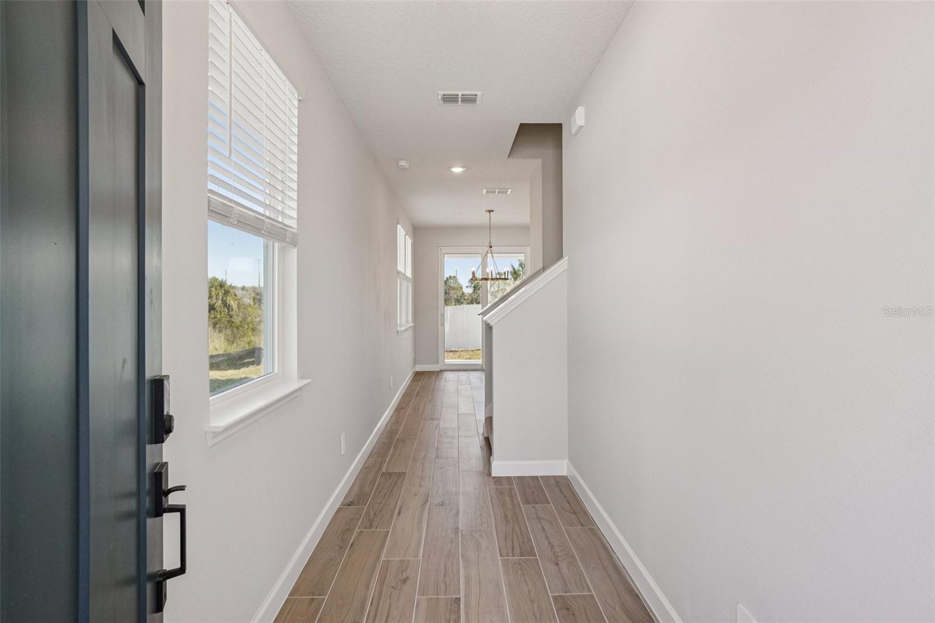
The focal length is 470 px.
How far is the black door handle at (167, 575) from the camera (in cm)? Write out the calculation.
Edge pixels: (161, 462), (162, 611)
Real size ~ 35.4 cm
Size in pixels = sqrt((162 - 161)**2 + (611 - 462)**2) = 149 px
Distance from the camera = focal length * real size / size in pixels = 470 * 35.4 / 149 = 111.7 cm
